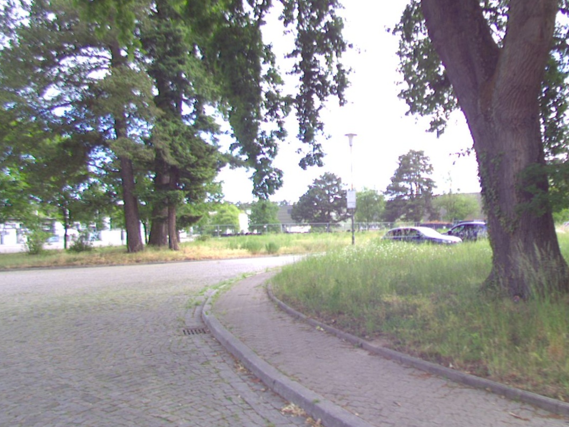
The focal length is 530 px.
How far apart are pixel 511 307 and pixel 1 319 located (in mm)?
9198

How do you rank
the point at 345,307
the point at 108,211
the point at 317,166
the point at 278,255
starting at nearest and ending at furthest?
the point at 345,307, the point at 317,166, the point at 108,211, the point at 278,255

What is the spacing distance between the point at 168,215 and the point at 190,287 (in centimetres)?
1499

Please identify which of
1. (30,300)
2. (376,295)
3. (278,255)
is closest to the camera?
(376,295)

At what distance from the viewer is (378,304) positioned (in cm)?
843

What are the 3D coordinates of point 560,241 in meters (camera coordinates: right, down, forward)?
(4.32, 0.43, 7.79)

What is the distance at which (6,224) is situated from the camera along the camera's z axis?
39.2 metres

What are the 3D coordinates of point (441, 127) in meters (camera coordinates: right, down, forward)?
(4.05, -2.17, 13.35)

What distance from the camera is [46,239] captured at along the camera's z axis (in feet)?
125

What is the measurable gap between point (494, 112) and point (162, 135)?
2164 cm

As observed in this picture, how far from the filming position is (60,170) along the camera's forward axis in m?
30.2

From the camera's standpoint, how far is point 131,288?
54.0ft

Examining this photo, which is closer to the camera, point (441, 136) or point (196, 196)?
point (441, 136)

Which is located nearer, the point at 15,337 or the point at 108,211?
the point at 15,337

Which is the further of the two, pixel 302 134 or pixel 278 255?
pixel 278 255

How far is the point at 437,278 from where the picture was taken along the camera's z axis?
11.1 m

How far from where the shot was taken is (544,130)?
7548 millimetres

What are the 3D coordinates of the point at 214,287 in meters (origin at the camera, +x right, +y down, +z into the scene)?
(-2.04, 2.15, 16.43)

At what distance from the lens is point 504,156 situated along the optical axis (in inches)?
297

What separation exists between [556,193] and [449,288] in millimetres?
2977

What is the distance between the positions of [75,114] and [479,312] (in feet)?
83.9

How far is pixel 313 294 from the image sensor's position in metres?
9.98

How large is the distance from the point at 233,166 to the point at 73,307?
25.3m
